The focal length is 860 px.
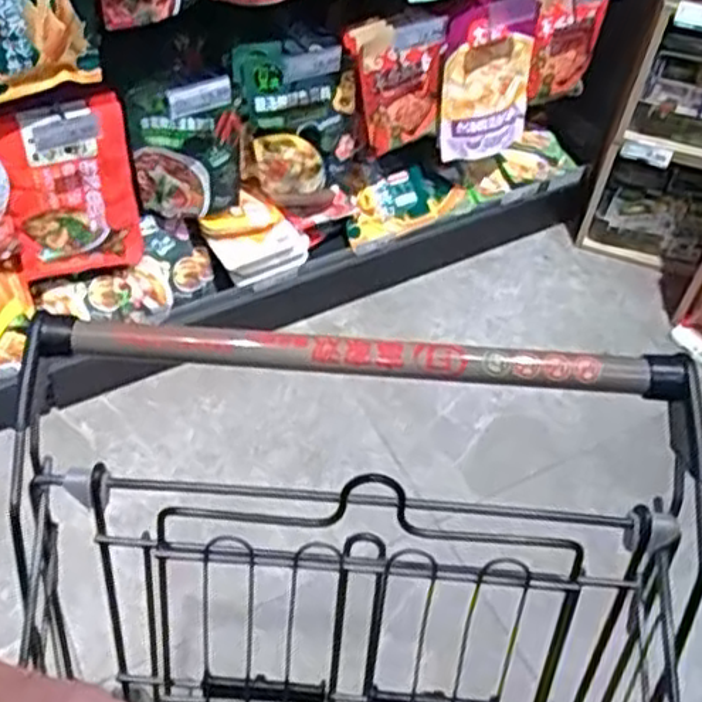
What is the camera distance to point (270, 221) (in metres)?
1.492

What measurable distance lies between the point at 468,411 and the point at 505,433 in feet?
0.237

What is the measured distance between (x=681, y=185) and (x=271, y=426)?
2.988 feet

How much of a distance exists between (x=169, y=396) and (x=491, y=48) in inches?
33.27

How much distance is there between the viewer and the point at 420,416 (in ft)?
5.279

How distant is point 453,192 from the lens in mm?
1711

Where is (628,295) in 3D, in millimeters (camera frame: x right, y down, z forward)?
(570, -122, 1834)

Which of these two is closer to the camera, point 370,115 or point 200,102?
point 200,102

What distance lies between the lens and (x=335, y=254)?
1613mm

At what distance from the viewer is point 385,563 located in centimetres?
60.8

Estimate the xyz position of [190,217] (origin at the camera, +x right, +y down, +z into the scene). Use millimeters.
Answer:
(-274, -229, 1438)

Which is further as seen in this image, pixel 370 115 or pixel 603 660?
pixel 370 115

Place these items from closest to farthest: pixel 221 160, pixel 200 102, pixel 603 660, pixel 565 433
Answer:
pixel 603 660 → pixel 200 102 → pixel 221 160 → pixel 565 433

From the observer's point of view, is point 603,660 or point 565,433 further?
point 565,433

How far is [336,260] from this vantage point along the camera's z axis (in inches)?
63.66

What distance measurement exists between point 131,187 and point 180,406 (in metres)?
0.408

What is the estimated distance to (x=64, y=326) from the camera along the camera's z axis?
598mm

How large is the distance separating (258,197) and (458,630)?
29.71 inches

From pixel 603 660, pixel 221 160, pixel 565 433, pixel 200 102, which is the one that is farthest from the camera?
pixel 565 433

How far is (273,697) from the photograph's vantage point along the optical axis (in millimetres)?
681

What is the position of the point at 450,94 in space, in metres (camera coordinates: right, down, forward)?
(0.180, -0.470, 1.543)

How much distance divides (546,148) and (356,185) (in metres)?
0.443

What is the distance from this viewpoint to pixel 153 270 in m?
1.448
